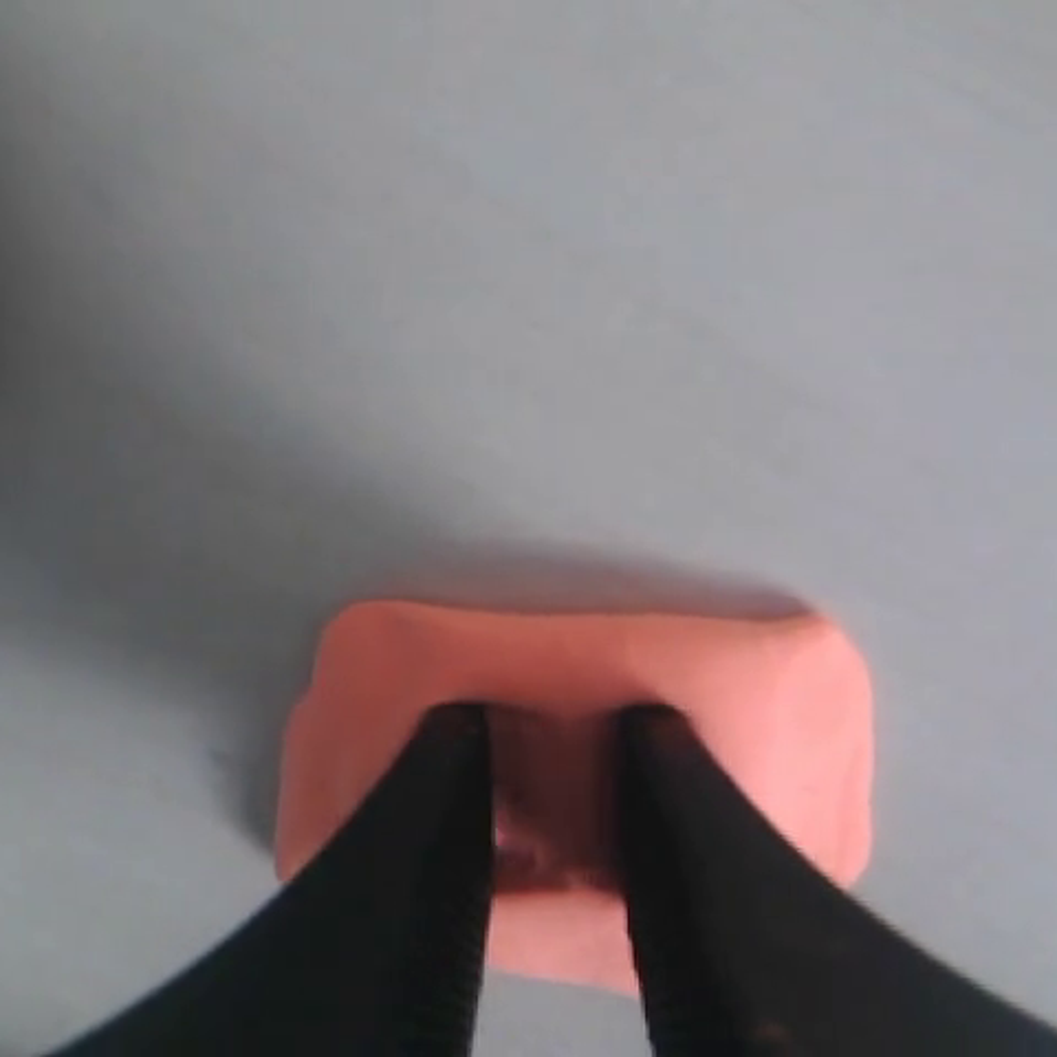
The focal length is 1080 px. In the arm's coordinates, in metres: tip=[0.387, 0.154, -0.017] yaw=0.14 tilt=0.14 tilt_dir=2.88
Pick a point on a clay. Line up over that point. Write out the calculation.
Clay: pixel (782, 694)
Spot straight below the gripper: (561, 789)
Gap right in the picture ≈ 0.022 m
Gap up in the picture ≈ 0.014 m
Picture right, in the arm's axes = (cos(yaw), sin(yaw)) = (cos(0.14), sin(0.14)) = (0.990, 0.140)
Picture up, in the arm's axes = (-sin(yaw), cos(yaw)) = (-0.140, 0.990)
Move = gap right × picture right + gap up × picture up = 0.022 × (0.990, 0.140) + 0.014 × (-0.140, 0.990) = (0.020, 0.017) m
Target = tip + move = (0.387, 0.154) + (0.020, 0.017) = (0.407, 0.171) m
Length of the move = √(0.020² + 0.017²) = 0.026 m
Lined up before the move (within 0.02 m)? 0.026 ≥ 0.02, so no
